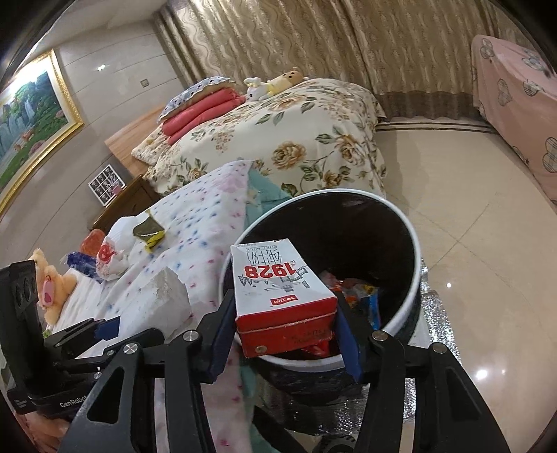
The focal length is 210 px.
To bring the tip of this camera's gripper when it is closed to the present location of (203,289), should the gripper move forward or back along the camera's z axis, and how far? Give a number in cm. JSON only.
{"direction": "forward", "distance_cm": 6.5}

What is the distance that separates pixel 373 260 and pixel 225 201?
9.10 inches

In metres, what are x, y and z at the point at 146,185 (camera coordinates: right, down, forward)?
(-0.988, -0.385, 1.286)

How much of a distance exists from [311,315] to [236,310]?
37 mm

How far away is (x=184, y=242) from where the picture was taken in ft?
0.88

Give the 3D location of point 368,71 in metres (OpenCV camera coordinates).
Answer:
(0.681, -1.343, 1.231)

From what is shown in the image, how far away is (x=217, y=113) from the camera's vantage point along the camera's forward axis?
116.3cm

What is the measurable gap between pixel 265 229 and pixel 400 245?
6.33 inches

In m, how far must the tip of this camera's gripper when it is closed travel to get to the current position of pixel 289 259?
0.03

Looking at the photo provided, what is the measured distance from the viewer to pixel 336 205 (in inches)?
10.09

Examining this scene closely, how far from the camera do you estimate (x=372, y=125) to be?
103.7 centimetres

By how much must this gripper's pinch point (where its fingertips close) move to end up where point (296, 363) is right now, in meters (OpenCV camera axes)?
(0.008, 0.050, 0.001)

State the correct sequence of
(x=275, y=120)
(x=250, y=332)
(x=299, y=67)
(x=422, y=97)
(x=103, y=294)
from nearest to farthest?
(x=250, y=332)
(x=103, y=294)
(x=275, y=120)
(x=422, y=97)
(x=299, y=67)

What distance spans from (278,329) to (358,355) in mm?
42

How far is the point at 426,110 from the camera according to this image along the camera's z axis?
49.44 inches

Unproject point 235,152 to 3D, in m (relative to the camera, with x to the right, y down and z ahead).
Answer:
(-0.225, -0.407, 0.928)

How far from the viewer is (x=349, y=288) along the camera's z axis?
0.27 metres

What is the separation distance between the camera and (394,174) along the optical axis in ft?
3.10

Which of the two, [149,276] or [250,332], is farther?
[149,276]

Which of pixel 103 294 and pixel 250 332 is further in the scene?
pixel 103 294

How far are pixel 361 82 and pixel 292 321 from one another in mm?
1917

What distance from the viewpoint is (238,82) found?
5.380ft

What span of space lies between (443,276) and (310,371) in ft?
2.03

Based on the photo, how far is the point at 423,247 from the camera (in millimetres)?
627

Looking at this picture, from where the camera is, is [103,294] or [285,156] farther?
[285,156]

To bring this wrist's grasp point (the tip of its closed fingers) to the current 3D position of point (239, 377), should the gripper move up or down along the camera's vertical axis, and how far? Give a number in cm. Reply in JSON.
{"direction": "down", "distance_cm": 8.0}

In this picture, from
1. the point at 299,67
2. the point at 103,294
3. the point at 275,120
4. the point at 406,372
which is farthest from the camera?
the point at 299,67
